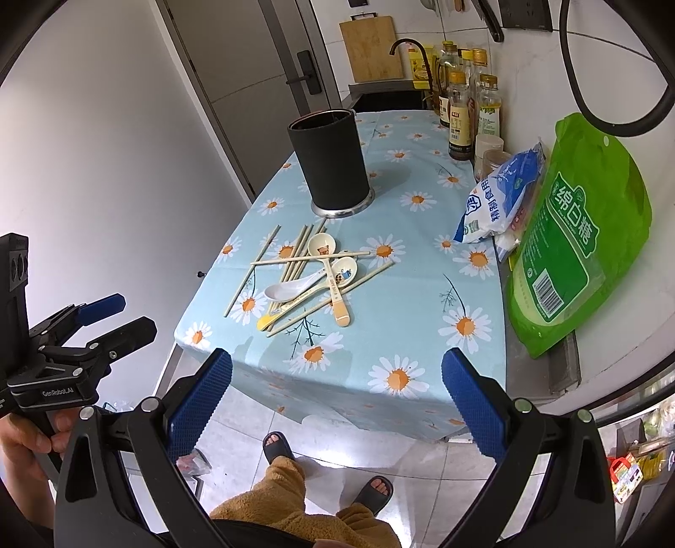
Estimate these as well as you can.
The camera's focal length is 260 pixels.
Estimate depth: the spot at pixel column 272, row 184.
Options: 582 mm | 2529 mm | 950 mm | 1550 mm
582 mm
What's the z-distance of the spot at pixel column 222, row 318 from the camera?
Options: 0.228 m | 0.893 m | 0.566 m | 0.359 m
0.359 m
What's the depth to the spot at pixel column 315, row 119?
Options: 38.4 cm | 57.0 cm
38.4 cm
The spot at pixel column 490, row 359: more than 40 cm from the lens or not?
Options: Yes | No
No
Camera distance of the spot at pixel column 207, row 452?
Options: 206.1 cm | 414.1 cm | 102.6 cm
102.6 cm
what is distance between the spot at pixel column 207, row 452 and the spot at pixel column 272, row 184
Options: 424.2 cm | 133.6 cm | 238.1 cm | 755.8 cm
133.6 cm
